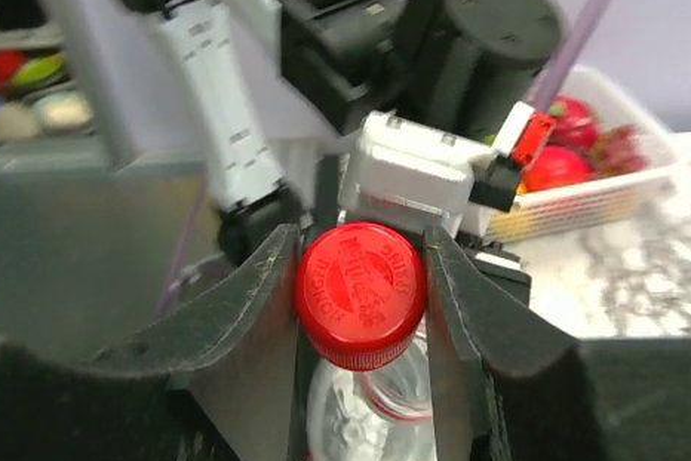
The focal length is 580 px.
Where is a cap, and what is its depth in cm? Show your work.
Position in the image: (362, 283)
Edge pixels: (361, 223), (361, 369)
Size in the image = 369 - 223 = 146 px
Actual size ≈ 3.3 cm
Depth = focal length · actual size / size in the image = 580 · 3.3 / 146 = 13.1 cm
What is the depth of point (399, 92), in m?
0.319
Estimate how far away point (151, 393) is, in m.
0.051
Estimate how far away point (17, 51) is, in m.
2.148
